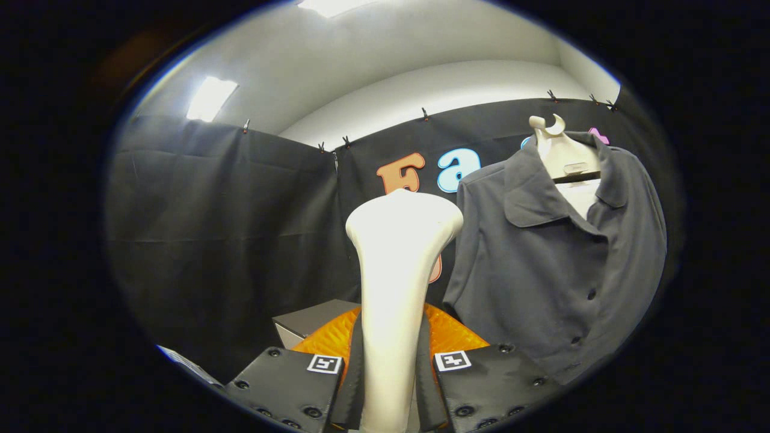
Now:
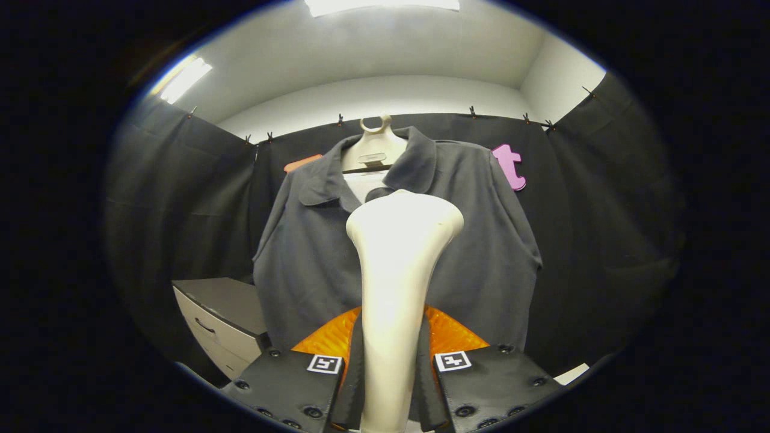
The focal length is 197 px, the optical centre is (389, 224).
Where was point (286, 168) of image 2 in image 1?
[379, 172]
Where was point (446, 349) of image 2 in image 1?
on the gripper
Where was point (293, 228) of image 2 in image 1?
[515, 256]
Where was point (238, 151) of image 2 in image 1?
[315, 161]
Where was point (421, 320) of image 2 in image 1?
on the gripper
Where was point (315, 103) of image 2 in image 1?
[379, 102]
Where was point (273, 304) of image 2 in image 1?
hidden
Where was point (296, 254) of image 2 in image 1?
[523, 286]
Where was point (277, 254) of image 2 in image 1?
[494, 290]
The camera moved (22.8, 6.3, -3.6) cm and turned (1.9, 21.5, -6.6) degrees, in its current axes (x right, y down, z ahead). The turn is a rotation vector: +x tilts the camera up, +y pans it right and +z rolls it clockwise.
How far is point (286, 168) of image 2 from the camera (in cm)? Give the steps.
In image 1: (379, 172)
Lens distortion: too large to triangulate
Depth ≈ 112.4 cm
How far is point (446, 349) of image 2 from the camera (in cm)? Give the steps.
In image 1: it moves with the camera, so can't triangulate
Depth ≈ 7.4 cm
